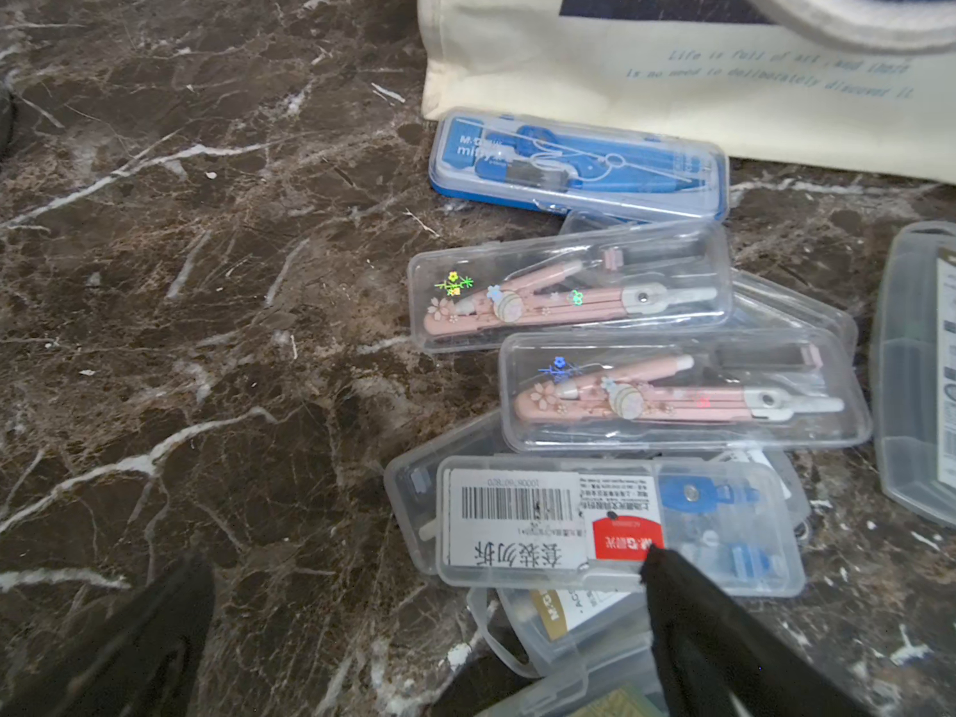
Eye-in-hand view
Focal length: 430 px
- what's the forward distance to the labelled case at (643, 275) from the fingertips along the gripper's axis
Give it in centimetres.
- 11.5 centimetres in the pointing direction.
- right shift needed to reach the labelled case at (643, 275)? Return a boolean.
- true
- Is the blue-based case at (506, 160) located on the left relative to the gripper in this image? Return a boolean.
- false
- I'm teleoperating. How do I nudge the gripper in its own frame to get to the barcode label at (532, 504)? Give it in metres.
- Go 0.037 metres right, 0.032 metres down and 0.048 metres forward.
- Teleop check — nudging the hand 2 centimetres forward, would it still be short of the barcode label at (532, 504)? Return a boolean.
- true
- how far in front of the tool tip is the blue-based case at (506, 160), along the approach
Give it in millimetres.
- Something like 188 millimetres.
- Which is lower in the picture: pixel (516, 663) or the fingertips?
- In the picture, pixel (516, 663) appears lower than the fingertips.
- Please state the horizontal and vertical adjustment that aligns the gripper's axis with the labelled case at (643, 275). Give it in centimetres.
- Go 9.4 centimetres right and 2.4 centimetres up.
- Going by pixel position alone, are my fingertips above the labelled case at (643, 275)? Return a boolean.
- False.
